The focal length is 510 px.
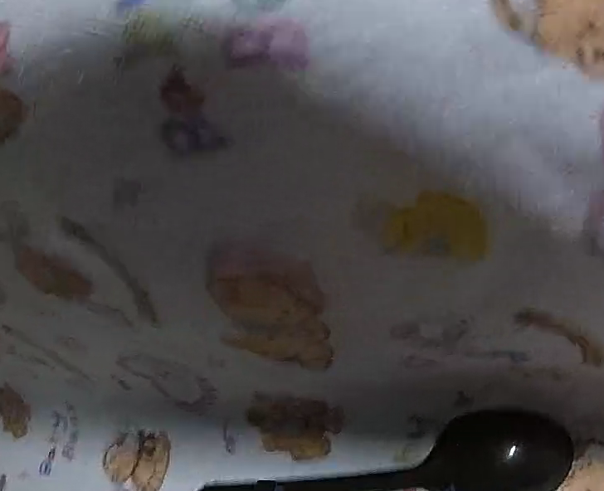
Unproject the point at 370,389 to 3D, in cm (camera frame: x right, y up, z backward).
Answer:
(1.8, -3.7, -12.7)

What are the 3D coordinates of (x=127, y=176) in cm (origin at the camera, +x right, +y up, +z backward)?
(-2.8, 1.2, -7.8)

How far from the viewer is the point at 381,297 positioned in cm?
9.0

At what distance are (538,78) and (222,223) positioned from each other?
0.170ft

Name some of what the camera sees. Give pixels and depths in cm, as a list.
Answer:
- bear-print sheet (364,179): 6.7 cm

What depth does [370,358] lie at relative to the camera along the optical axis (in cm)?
11.3

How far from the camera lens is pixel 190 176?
0.245 feet

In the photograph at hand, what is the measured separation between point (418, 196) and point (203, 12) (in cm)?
3.6

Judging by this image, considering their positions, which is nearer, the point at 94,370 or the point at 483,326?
the point at 483,326

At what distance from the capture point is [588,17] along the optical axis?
0.050 m

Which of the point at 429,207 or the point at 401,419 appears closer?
the point at 429,207

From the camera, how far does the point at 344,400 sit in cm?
13.6

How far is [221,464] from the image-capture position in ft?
0.520

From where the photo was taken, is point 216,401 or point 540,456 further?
point 216,401

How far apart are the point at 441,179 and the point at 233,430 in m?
0.129

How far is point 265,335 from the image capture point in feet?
0.371

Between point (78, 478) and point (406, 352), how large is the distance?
0.160 metres

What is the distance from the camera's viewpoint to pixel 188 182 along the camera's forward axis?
7.6 cm
